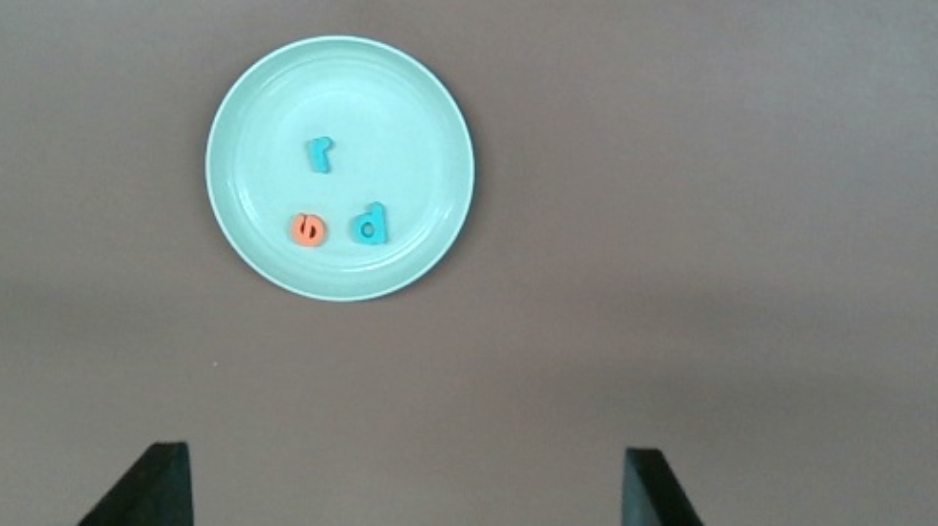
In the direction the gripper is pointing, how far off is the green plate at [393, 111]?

About 408 millimeters.

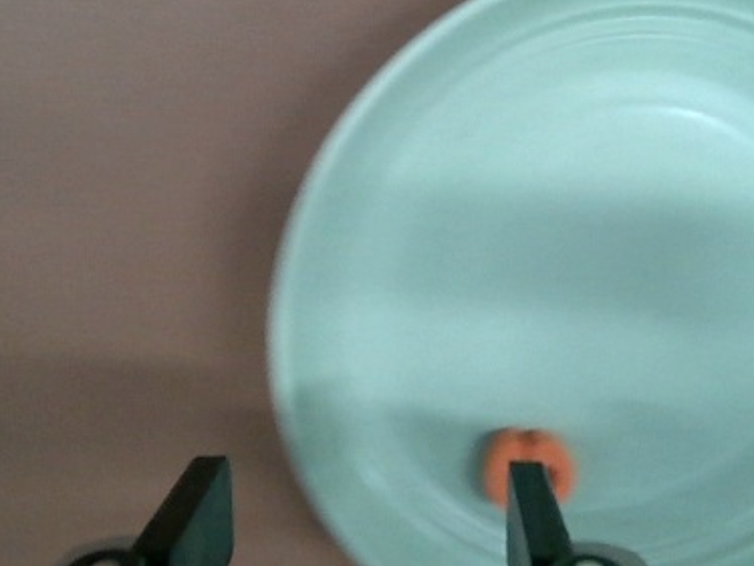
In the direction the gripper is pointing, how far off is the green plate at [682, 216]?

About 60 millimeters.

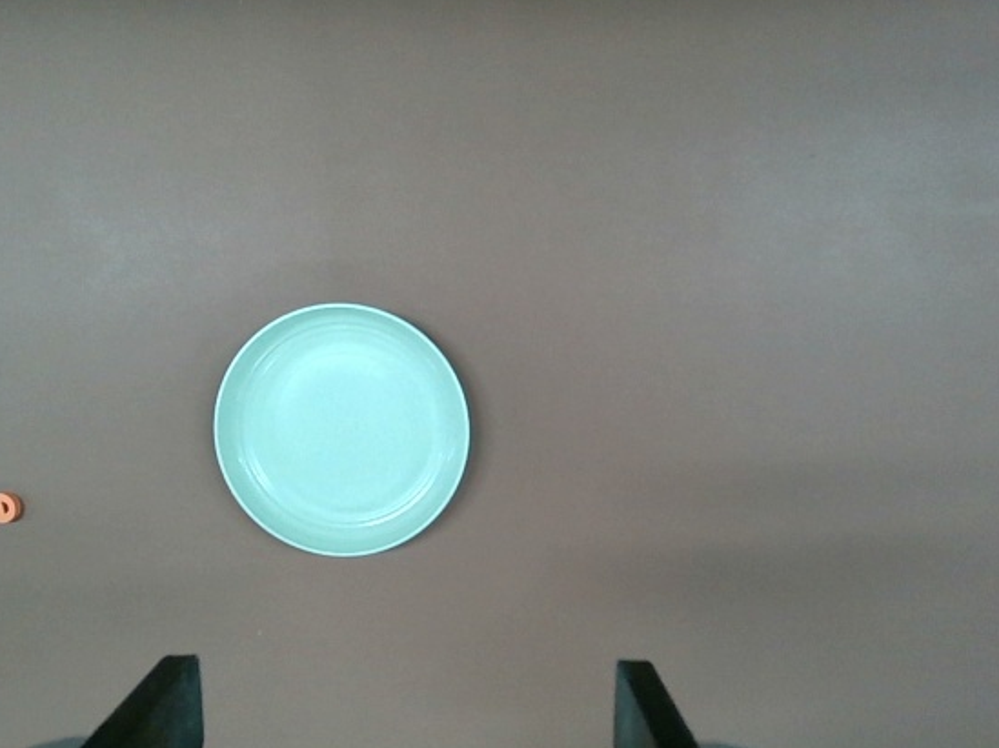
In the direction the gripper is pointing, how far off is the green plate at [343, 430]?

About 407 millimeters.

